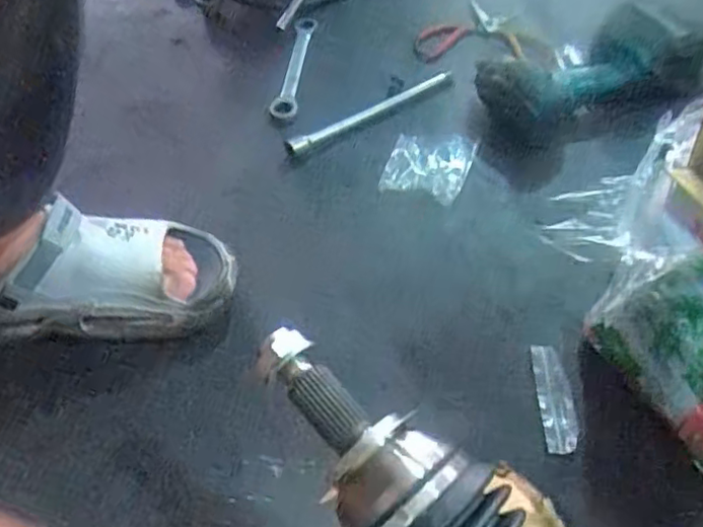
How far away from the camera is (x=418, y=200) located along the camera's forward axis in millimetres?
709

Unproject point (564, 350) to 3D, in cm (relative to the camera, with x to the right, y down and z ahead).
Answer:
(18.8, 7.7, 58.5)

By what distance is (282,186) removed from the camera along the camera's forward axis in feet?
2.52

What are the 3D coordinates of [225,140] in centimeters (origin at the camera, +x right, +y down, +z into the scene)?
(-15.8, -15.5, 83.3)

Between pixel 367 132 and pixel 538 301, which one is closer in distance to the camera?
pixel 538 301

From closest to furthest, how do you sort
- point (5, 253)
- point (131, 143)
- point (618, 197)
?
point (618, 197) < point (5, 253) < point (131, 143)

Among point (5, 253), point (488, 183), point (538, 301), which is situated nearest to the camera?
point (5, 253)

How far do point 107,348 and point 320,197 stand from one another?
0.933 ft

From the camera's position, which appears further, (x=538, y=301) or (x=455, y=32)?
(x=455, y=32)

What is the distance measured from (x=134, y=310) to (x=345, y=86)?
0.56m

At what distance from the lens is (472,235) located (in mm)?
666

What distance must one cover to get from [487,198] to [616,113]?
0.19 metres

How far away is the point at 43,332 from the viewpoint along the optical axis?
1.941 feet

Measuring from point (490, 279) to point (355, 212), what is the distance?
0.558 feet

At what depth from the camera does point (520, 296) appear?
0.62 m

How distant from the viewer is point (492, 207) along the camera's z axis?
2.257 ft

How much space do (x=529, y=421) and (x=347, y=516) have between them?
0.27 metres

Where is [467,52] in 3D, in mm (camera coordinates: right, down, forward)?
(138, -252, 789)

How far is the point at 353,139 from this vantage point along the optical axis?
2.487ft

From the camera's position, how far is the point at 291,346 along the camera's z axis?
1.227 feet

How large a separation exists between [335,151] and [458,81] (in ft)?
0.60

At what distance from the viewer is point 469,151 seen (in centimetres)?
73.3

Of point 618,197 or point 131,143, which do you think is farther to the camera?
point 131,143
